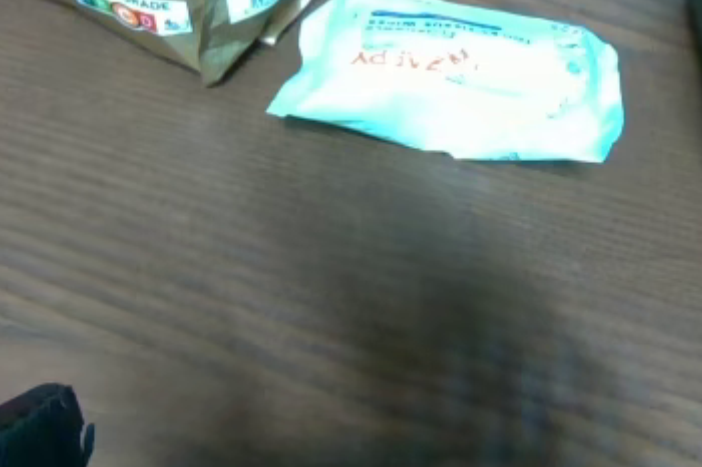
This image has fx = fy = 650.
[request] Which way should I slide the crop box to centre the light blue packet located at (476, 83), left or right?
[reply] Right.
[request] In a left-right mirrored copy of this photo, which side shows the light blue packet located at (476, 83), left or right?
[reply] Left.
